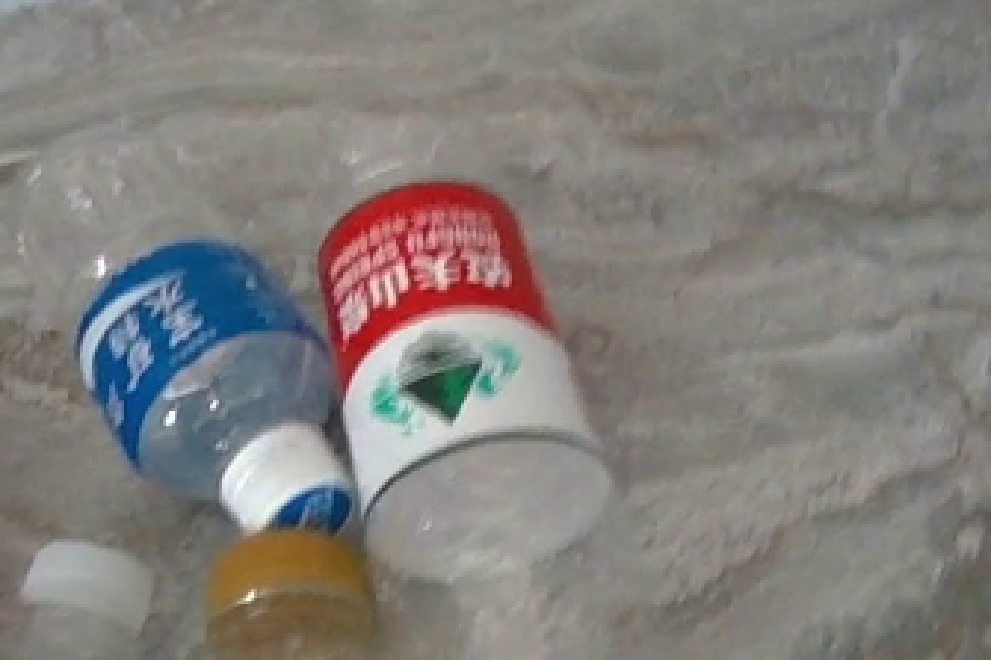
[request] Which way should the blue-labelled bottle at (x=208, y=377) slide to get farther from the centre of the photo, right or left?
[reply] left
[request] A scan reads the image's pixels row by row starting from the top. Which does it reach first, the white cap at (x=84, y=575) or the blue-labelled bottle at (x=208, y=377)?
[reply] the blue-labelled bottle
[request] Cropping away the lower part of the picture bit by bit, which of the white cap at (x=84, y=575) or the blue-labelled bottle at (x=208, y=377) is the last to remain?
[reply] the blue-labelled bottle
